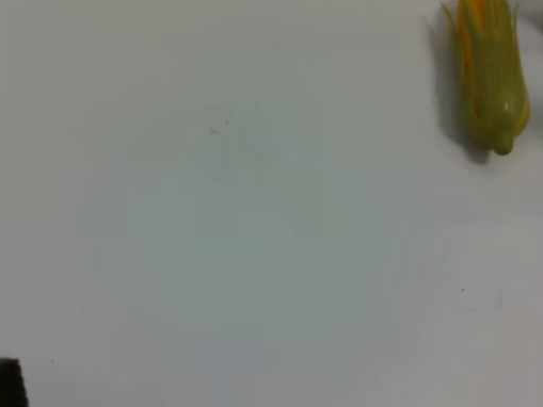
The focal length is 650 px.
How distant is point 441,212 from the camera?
0.454 m

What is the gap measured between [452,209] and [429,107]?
11.0cm

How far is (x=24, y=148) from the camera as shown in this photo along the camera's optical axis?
0.509 m

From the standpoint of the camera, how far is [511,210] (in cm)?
45.4

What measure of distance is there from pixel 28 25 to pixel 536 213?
0.481 meters

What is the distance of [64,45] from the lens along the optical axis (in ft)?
1.969

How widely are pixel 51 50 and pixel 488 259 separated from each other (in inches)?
16.52

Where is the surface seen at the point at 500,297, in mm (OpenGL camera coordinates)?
(142, -59, -406)

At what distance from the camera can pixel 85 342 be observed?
392 mm

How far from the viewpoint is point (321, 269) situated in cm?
42.4

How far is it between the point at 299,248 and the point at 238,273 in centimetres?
4.5

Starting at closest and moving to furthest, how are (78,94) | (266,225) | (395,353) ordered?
(395,353) → (266,225) → (78,94)

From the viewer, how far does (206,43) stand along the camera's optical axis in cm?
59.7

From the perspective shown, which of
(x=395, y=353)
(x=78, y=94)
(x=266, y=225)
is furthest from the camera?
(x=78, y=94)

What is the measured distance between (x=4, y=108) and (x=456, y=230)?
14.72 inches

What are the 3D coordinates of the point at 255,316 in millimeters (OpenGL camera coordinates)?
(-10, -71, -401)

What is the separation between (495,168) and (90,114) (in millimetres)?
321

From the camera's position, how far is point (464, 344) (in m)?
0.385

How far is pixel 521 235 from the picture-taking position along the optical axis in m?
0.438

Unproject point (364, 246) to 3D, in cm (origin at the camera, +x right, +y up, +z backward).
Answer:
(6.2, -2.9, -43.5)

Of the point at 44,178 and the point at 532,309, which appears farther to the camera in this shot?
the point at 44,178

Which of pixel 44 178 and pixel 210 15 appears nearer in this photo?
pixel 44 178
